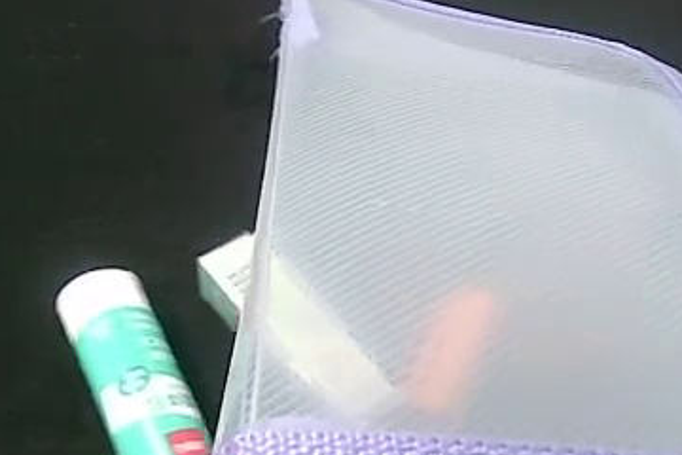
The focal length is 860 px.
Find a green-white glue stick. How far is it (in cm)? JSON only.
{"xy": [144, 399], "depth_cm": 18.7}
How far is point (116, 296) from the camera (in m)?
0.202
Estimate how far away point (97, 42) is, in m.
0.286
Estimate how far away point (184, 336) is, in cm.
22.3
